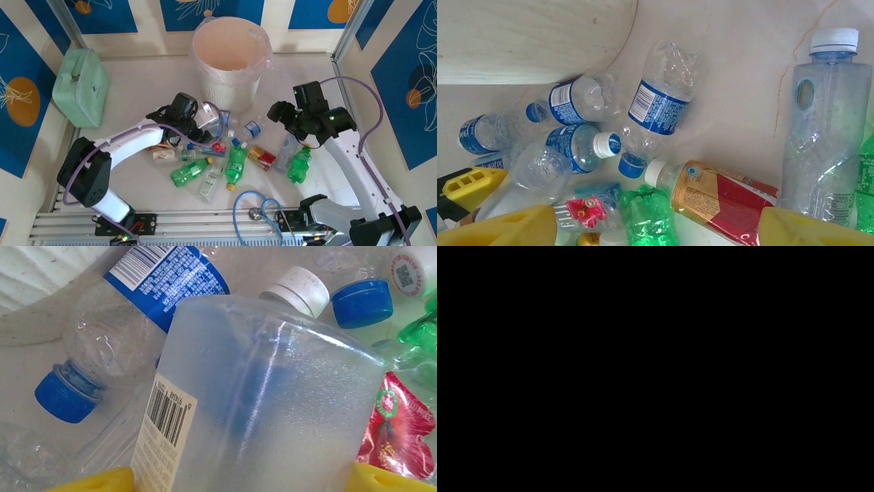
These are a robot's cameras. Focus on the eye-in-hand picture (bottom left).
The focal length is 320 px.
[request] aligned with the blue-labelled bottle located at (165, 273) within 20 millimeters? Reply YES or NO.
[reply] NO.
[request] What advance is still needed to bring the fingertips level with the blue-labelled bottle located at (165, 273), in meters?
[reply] It's 0.086 meters.
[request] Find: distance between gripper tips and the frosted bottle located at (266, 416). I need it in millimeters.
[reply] I estimate 32 millimeters.
